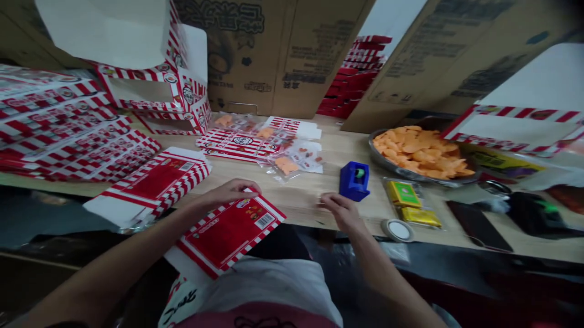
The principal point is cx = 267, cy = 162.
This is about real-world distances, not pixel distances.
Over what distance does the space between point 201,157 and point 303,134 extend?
44.1 centimetres

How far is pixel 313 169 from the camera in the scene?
498 mm

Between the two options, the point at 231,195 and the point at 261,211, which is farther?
the point at 261,211

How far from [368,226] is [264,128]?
1.900 ft

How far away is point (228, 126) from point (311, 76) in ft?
1.38

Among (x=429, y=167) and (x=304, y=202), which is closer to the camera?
(x=304, y=202)

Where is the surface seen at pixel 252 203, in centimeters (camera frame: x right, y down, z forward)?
(-3.4, 12.2, 32.6)

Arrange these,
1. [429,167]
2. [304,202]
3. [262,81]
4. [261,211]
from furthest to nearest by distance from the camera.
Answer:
1. [262,81]
2. [429,167]
3. [304,202]
4. [261,211]

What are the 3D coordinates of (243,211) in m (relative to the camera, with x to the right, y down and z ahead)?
(-0.053, 0.143, 0.318)

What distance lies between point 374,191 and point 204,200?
51.3 centimetres

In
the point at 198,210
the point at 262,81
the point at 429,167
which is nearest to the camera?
the point at 198,210

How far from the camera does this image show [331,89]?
71.5 cm

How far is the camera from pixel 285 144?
23.00 inches

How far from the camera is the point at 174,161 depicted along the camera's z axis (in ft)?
1.44

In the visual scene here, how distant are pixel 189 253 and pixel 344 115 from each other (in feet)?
3.20

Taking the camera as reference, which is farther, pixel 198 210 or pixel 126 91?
pixel 126 91

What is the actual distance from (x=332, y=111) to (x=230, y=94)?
54.9cm

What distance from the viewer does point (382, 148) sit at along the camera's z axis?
525mm

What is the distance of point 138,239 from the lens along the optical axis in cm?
23.1

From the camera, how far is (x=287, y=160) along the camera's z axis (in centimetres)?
50.5

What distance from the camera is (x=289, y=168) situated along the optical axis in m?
0.48

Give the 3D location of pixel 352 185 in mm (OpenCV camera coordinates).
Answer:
(242, 85, 411)

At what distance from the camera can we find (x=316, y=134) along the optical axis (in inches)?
26.10
